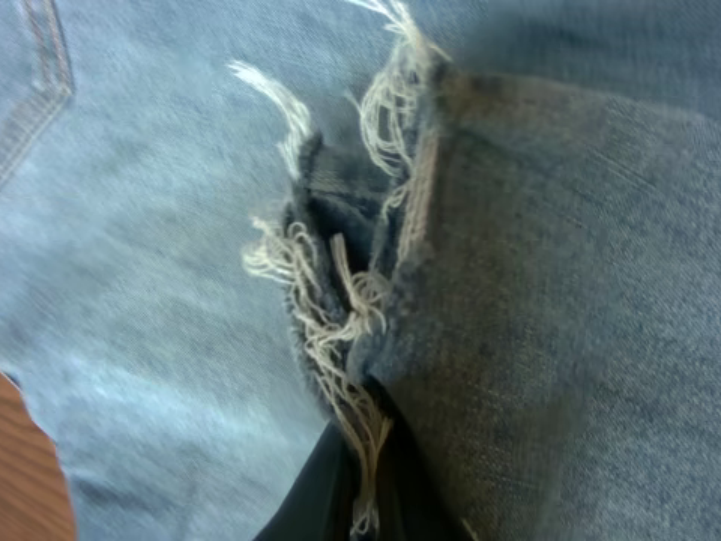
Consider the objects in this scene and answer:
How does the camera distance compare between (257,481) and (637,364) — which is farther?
(257,481)

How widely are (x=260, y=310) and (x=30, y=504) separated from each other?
0.584 ft

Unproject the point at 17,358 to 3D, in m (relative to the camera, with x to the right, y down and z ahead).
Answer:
(-0.130, 0.033, 0.184)

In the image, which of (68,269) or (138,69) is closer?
(138,69)

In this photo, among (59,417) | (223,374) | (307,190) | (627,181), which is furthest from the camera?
(59,417)

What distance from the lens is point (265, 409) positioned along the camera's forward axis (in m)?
0.162

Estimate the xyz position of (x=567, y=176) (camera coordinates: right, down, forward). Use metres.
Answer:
(0.047, -0.022, 0.111)

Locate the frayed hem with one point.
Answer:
[337, 286]

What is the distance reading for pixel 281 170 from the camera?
0.471 feet

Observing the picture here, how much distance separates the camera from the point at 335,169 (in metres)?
0.139

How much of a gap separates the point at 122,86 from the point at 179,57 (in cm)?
2.2

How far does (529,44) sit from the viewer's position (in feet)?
0.377

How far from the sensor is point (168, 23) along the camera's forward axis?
0.461 ft

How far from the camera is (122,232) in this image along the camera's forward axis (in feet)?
0.533

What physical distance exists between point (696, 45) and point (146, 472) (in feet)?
0.694

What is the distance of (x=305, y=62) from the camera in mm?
133

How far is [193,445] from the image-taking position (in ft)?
0.566
